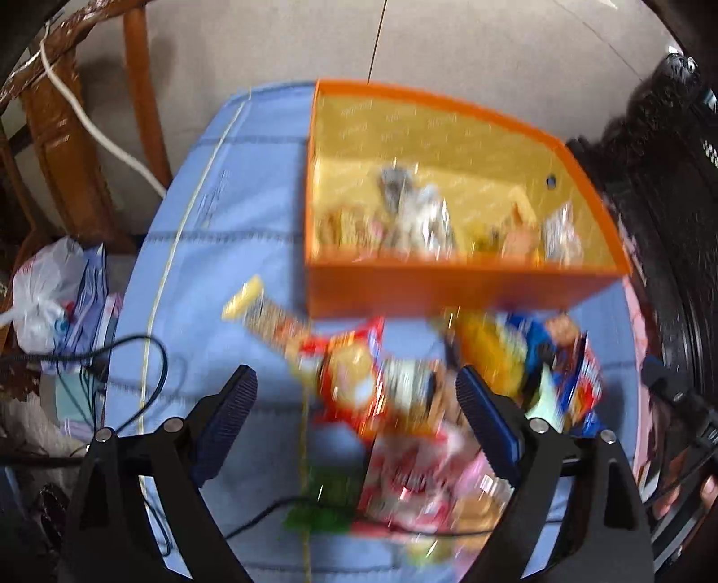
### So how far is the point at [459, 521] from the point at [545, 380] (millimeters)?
120 mm

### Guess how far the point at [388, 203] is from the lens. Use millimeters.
293 mm

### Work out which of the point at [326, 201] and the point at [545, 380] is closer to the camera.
The point at [545, 380]

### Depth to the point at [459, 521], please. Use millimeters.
132 mm

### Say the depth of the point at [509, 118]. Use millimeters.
250 mm

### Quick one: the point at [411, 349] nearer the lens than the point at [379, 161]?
Yes

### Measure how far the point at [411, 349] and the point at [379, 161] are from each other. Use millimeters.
235 mm

